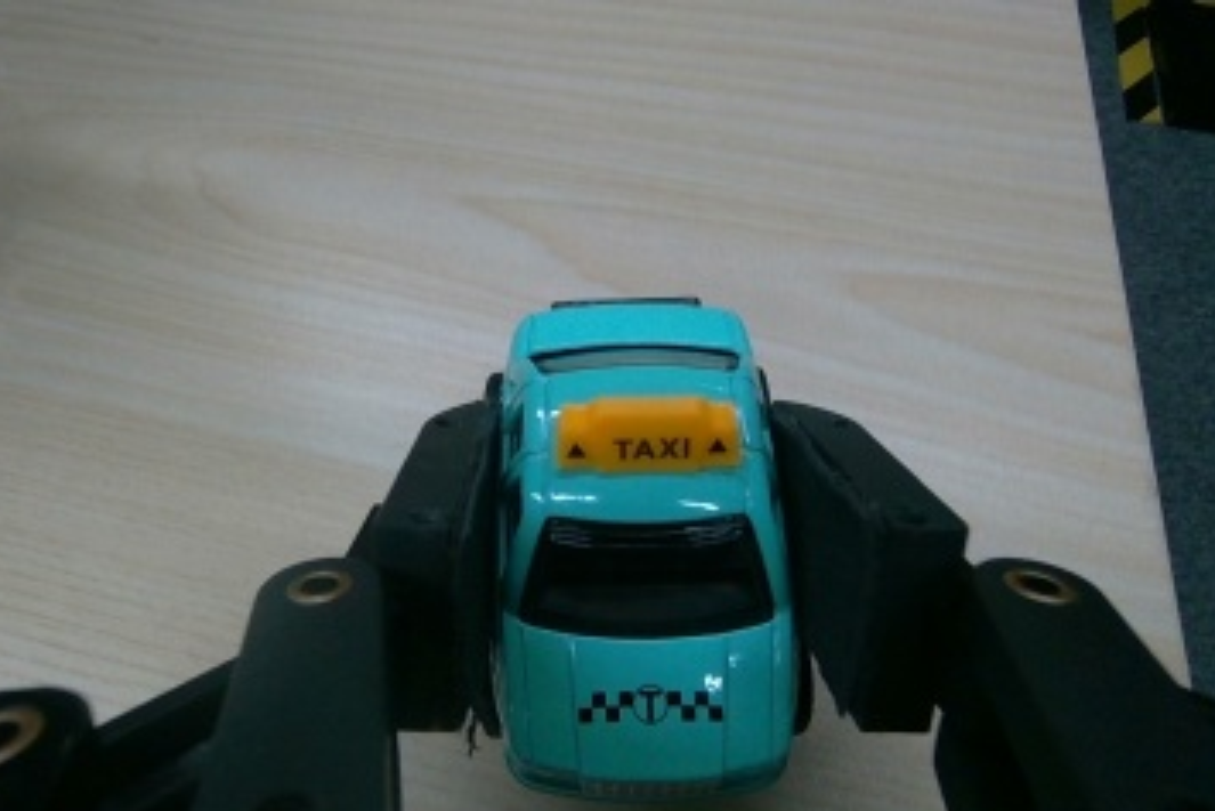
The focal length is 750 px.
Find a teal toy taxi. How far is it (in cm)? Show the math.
Pixel: (641, 566)
Edges: (503, 552), (787, 549)
Size in the image = √((787 − 503)² + (552 − 549)²) = 284 px
Actual size ≈ 3.0 cm
Distance = focal length × actual size ÷ size in the image = 750 × 3.0 ÷ 284 = 7.9 cm
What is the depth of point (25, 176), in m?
0.183
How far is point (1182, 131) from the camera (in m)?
1.084
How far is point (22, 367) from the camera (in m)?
0.155
